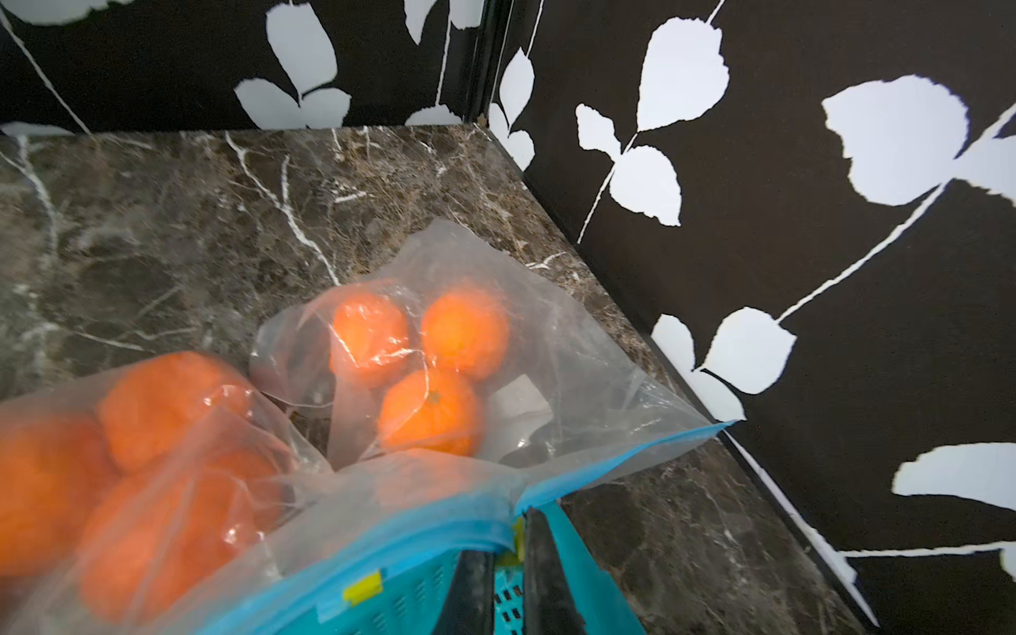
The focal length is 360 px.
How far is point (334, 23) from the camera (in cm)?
44.7
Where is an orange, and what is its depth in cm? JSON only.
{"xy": [428, 415], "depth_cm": 23.5}
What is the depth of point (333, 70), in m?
0.483
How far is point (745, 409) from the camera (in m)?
0.393
